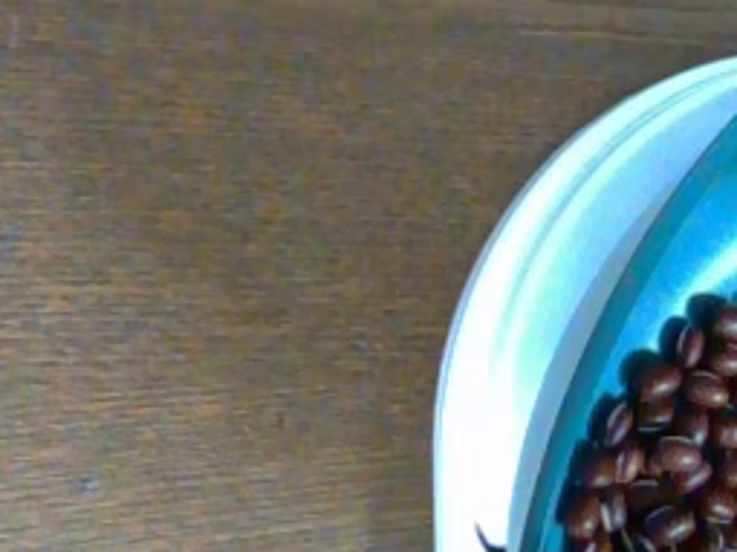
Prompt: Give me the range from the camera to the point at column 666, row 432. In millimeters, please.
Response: Around 142 millimeters.

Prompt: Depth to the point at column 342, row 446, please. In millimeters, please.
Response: Around 184 millimeters.

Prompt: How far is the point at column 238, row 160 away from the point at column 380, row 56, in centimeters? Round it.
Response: Around 3 centimeters.

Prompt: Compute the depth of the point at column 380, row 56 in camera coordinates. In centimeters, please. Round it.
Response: Around 19 centimeters.

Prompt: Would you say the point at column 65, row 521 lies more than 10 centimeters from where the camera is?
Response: Yes.

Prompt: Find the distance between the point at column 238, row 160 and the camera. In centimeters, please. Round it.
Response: Around 18 centimeters.

